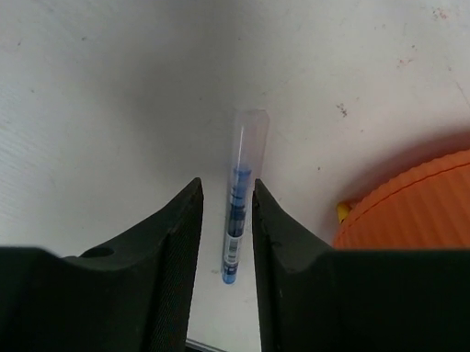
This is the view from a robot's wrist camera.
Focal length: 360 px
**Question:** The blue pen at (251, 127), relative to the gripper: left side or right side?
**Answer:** Right

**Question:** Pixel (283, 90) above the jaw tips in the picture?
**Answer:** Yep

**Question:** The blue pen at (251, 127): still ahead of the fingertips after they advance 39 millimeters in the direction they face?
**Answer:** Nope

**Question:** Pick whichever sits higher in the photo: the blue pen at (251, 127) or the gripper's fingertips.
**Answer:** The blue pen at (251, 127)

